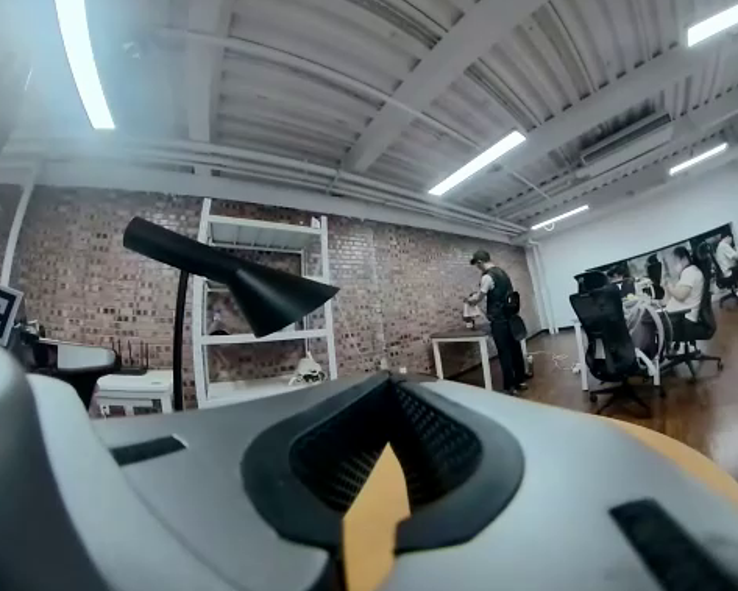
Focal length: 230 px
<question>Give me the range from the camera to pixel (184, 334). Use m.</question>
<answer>roughly 1.854 m</answer>
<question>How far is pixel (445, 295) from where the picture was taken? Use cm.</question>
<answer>roughly 343.8 cm</answer>
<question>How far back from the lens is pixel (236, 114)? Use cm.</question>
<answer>roughly 167.6 cm</answer>
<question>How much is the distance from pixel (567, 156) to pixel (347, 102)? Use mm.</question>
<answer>roughly 3171 mm</answer>
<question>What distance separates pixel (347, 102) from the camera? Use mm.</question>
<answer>roughly 1690 mm</answer>
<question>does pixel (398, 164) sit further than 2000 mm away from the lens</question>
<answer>yes</answer>
